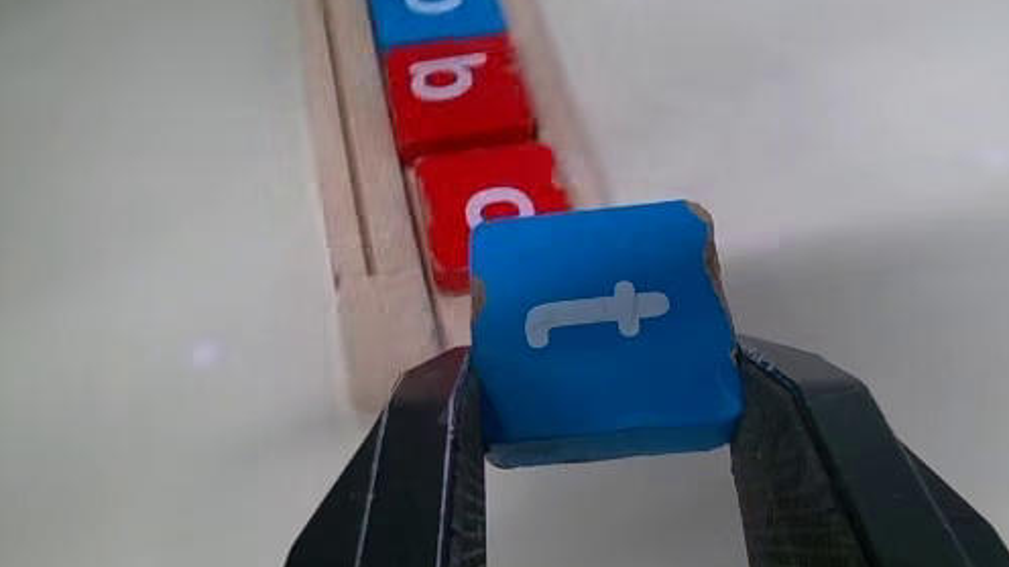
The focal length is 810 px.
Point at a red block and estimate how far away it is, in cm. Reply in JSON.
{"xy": [470, 187], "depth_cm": 17.6}
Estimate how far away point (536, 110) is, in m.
0.195
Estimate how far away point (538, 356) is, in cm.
9.8
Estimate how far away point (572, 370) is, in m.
0.097
